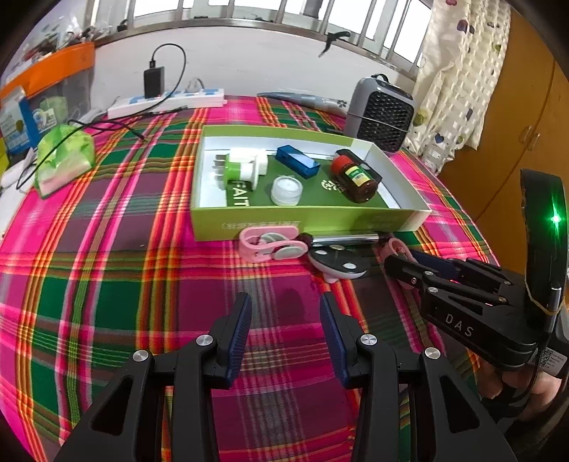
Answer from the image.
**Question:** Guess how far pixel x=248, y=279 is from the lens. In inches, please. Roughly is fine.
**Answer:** Roughly 6 inches.

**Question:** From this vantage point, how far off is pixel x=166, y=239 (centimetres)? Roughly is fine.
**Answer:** The camera is 15 centimetres from pixel x=166, y=239.

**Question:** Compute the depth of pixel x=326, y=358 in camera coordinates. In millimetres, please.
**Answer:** Around 125 millimetres.

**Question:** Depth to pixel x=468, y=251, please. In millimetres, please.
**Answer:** About 234 millimetres from the camera.

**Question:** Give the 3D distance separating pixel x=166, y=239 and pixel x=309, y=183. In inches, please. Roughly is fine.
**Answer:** Somewhere around 6 inches.

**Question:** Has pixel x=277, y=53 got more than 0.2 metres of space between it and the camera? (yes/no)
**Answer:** Yes

